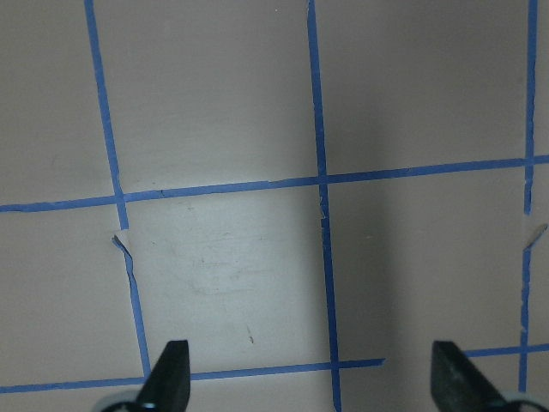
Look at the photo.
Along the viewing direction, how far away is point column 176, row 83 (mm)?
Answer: Point column 176, row 83 sits about 450 mm away.
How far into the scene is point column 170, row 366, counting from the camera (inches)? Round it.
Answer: It's about 5 in away.
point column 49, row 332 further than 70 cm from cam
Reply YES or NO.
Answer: NO
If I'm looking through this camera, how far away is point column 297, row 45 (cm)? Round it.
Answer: Estimated at 44 cm.
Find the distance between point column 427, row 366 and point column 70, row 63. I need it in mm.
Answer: approx 567 mm
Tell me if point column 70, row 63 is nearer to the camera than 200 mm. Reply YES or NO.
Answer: NO
